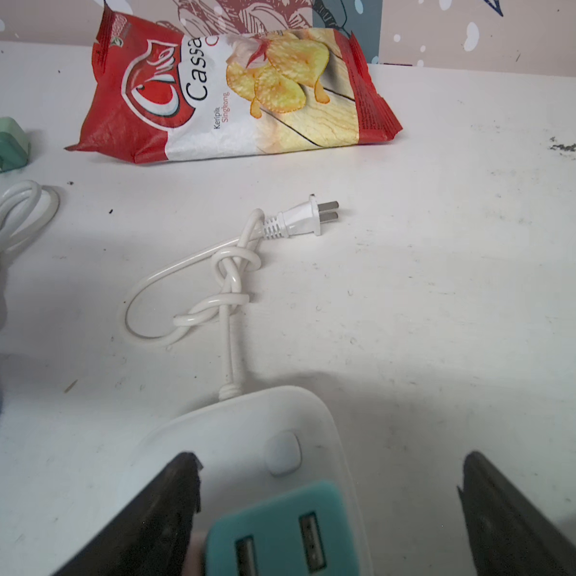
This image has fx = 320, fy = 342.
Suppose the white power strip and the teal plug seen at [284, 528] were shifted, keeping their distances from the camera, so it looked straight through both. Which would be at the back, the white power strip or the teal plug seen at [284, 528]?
The white power strip
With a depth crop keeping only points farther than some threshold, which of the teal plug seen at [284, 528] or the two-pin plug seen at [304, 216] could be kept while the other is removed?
The two-pin plug
